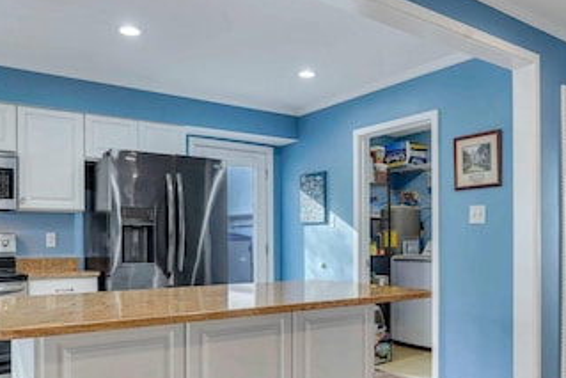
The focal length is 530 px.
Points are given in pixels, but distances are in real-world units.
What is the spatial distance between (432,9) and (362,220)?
87.9 inches

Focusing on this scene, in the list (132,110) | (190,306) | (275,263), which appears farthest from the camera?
(275,263)

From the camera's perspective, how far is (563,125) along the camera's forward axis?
333cm

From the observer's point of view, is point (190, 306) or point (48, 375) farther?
point (190, 306)

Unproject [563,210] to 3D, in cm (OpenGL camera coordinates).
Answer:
(182, -14, -328)

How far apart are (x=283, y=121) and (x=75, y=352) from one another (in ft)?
12.7

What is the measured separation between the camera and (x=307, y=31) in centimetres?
340

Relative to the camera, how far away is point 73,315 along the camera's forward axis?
1.84m

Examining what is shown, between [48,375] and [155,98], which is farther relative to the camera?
[155,98]

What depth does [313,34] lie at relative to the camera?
346 cm

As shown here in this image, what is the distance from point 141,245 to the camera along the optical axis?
13.2 ft

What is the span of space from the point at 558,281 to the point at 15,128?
12.7 feet

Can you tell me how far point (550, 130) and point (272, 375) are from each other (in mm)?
2329

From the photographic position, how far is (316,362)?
2.38 metres

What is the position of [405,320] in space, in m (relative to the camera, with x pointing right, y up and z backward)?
(1.29, -1.38, -5.32)

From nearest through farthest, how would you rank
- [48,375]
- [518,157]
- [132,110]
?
[48,375], [518,157], [132,110]

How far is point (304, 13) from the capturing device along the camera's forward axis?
10.3ft

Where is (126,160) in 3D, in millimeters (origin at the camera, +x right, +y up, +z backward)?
(-1141, 191, -4037)

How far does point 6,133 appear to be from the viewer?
395 cm

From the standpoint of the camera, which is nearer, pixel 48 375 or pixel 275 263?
pixel 48 375

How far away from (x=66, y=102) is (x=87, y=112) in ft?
0.55

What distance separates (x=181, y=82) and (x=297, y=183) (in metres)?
1.51

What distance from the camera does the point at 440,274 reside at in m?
3.79
